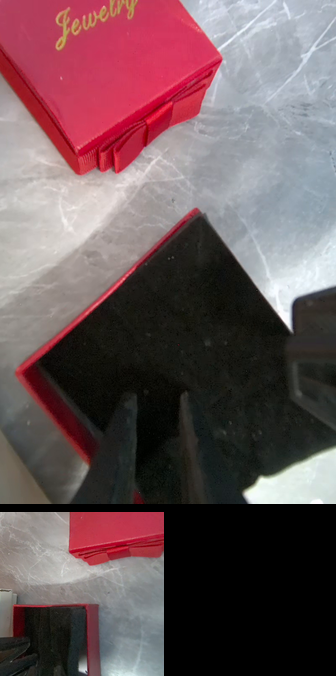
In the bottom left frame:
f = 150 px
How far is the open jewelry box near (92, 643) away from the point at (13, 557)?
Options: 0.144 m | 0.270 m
0.144 m
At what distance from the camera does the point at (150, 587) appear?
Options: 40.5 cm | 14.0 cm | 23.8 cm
14.0 cm
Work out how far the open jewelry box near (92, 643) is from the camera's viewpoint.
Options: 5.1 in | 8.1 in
5.1 in
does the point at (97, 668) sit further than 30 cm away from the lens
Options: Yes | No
No
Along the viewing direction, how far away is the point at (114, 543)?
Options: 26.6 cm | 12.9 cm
12.9 cm
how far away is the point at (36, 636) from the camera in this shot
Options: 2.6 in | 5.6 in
5.6 in
